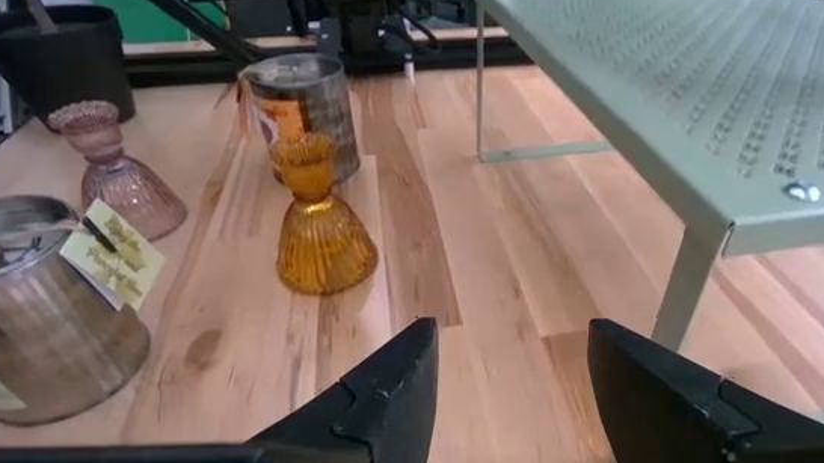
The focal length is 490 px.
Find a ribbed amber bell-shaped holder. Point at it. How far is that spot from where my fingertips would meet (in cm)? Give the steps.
Where the fingertips would meet: at (525, 339), depth ≈ 10.9 cm
Ribbed amber bell-shaped holder: at (326, 249), depth ≈ 31.9 cm
Forward = object depth - fingertip depth = 31.9 - 10.9 = 21.0 cm
Right of the fingertips ≈ -10.9 cm
Down from the fingertips ≈ -2.3 cm
Distance = √(forward² + right² + down²) = √(21.0² + (-10.9)² + (-2.3)²) = 23.8 cm
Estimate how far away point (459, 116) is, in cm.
54.3
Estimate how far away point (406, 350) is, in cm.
8.6
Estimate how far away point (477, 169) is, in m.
0.456
